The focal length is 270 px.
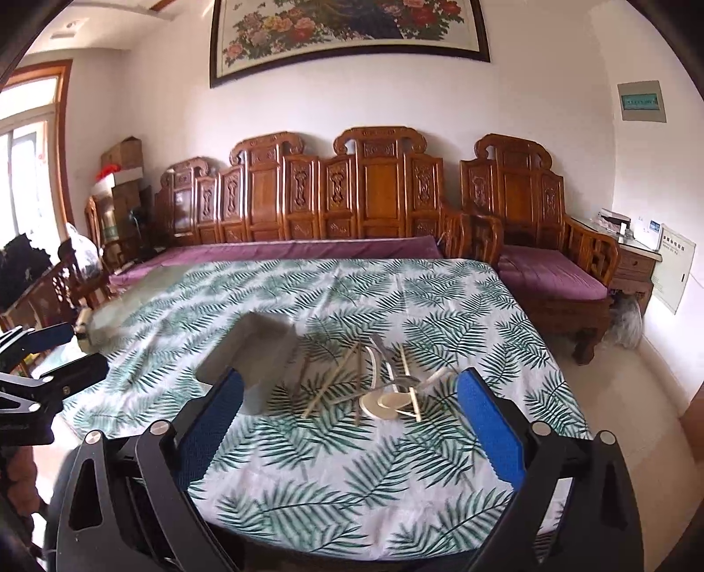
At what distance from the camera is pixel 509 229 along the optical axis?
1317 millimetres

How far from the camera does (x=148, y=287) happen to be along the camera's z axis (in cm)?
81.9

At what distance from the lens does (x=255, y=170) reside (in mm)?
1487

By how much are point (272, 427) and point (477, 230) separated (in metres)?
1.023

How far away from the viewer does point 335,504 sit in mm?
245

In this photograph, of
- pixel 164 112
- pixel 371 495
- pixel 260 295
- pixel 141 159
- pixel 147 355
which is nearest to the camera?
pixel 371 495

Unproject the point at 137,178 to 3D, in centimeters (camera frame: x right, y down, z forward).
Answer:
(-170.0, -94.2, 150.3)

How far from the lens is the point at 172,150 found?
4.971ft

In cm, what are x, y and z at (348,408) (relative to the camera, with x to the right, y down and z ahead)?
(-0.3, 16.4, 37.8)

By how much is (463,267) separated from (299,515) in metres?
0.790

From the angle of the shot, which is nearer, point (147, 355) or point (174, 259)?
point (147, 355)

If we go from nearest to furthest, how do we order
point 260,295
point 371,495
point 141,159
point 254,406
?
point 371,495 < point 254,406 < point 260,295 < point 141,159

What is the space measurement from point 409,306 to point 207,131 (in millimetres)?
1825

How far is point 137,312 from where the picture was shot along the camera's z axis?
659 mm

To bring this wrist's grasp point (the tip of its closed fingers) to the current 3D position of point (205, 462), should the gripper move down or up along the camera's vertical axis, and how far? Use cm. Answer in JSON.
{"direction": "down", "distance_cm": 2.2}

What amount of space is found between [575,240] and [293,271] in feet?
4.857

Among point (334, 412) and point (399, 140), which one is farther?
point (399, 140)

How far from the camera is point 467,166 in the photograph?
1.286 meters

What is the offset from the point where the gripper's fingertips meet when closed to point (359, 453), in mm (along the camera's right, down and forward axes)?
(11, 166, 179)

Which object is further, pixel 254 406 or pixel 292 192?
pixel 292 192

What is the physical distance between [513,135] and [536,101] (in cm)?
32.7

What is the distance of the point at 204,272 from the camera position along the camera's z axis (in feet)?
2.920

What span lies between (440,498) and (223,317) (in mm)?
591

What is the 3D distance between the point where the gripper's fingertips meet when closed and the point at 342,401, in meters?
0.288

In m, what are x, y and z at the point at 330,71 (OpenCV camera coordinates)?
(-0.119, -1.334, 1.184)

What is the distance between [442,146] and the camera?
130.3 centimetres

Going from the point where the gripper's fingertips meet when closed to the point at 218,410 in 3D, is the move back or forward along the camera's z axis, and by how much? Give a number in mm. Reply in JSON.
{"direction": "back", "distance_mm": 40}
